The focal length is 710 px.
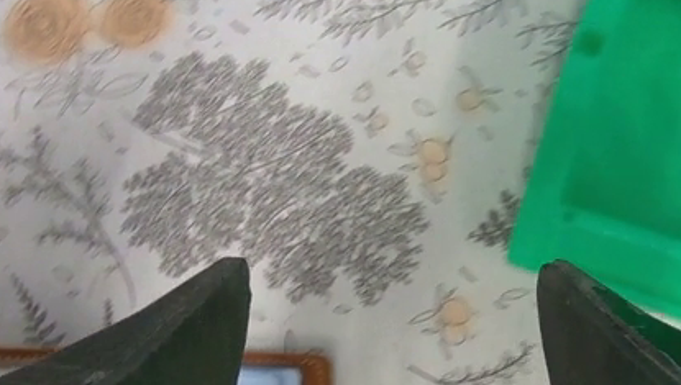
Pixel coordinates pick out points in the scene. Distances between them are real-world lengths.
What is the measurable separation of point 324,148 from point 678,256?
135 mm

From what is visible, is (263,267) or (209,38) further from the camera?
(209,38)

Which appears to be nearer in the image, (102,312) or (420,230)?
(420,230)

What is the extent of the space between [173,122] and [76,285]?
0.245ft

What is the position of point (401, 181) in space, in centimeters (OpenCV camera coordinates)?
(2.3, -0.4, 26.6)

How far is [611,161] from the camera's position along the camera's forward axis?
248mm

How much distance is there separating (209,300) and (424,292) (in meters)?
0.146

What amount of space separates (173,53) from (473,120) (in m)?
0.127

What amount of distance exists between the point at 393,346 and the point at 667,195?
111 mm

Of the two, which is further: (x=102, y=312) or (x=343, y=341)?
(x=102, y=312)

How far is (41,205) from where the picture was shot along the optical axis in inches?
11.69

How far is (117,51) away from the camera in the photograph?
305 millimetres

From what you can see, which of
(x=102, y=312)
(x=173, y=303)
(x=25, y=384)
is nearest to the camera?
(x=25, y=384)

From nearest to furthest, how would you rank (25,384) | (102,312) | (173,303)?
(25,384) < (173,303) < (102,312)

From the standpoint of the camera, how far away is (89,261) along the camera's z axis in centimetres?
28.7

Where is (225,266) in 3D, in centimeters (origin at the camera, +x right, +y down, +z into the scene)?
(-2.2, 1.4, 14.0)

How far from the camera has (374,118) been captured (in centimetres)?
27.4

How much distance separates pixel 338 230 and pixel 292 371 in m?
0.054

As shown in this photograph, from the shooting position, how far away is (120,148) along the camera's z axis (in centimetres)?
29.5

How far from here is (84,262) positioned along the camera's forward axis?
0.288m

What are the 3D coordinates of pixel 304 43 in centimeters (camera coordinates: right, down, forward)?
(-1.4, -6.0, 28.7)

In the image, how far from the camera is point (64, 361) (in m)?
0.093

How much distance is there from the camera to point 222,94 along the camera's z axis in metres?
0.290
